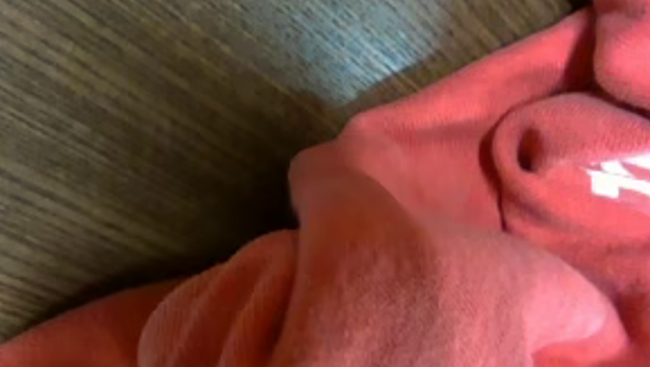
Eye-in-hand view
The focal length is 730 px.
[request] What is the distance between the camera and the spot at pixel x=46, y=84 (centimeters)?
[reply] 11.0
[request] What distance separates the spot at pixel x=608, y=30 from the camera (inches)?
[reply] 5.8
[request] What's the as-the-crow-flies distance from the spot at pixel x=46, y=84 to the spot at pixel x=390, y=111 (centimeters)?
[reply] 6.5
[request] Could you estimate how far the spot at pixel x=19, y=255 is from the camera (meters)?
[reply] 0.121
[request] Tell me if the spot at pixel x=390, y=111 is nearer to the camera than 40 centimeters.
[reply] yes
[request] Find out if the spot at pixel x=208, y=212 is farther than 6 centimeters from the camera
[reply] yes
